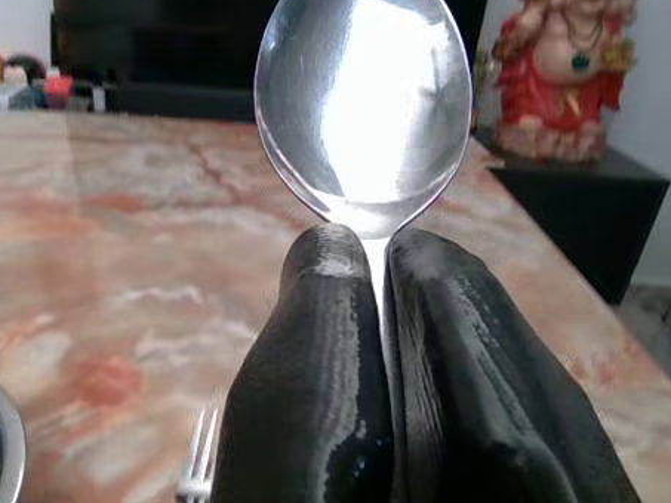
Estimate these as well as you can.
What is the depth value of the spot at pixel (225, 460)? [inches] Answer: Estimated at 2.4 in.
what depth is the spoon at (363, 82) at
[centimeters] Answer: 12.0 cm or so.
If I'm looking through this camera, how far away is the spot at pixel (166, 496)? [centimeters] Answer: 25.4 cm or so.
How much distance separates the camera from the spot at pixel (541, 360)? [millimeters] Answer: I'd estimate 68 mm.
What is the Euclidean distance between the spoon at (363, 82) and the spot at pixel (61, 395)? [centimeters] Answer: Looks like 26.4 cm.
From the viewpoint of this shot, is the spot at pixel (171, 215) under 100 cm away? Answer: Yes.
